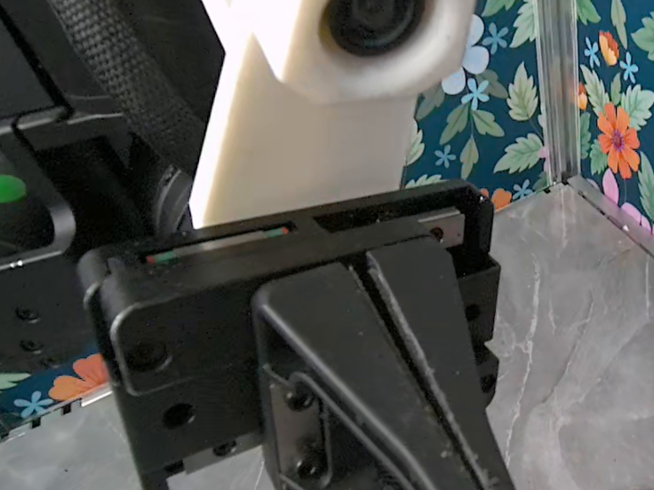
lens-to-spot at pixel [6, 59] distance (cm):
20.4
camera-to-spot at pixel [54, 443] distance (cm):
69.0
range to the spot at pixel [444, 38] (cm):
12.1
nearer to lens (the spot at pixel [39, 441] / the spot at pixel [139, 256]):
spot at pixel [139, 256]
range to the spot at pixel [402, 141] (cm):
16.0
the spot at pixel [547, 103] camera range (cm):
75.8
